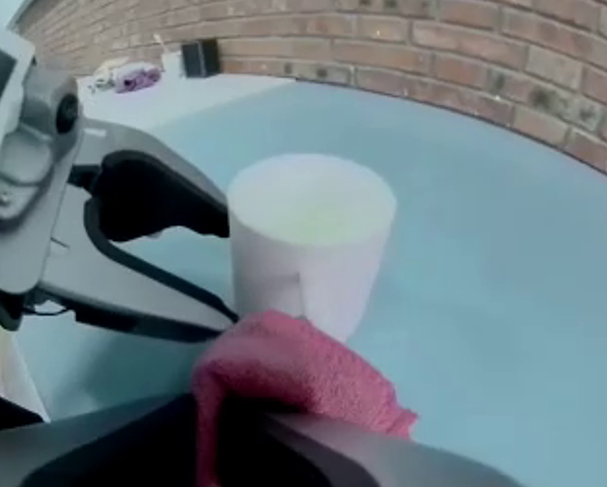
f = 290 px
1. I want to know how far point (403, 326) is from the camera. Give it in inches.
7.6
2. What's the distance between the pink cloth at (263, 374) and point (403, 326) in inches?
5.1
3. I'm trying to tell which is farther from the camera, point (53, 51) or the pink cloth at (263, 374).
point (53, 51)
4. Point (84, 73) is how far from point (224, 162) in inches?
79.0
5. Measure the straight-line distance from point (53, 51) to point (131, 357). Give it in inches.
112.6
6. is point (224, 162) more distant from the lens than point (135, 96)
No.
